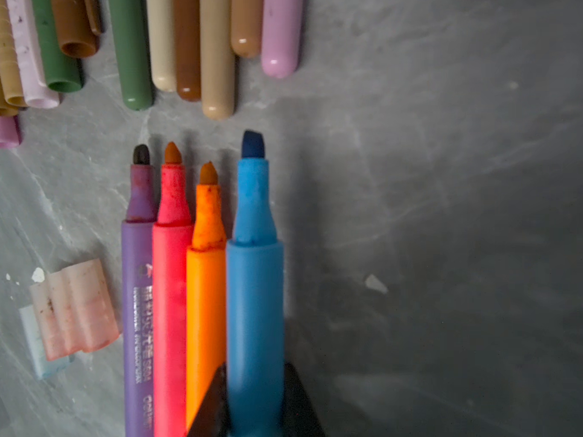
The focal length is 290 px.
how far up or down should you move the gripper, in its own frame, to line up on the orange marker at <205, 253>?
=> up: 3.6 centimetres
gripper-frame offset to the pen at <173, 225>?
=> left: 2.5 centimetres / up: 4.1 centimetres / forward: 2.4 centimetres
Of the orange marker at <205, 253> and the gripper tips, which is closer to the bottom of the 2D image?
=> the gripper tips
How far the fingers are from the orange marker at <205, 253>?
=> 4.2 centimetres
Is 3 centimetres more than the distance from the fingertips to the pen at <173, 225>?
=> no
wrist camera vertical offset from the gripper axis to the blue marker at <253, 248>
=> up: 4.8 centimetres
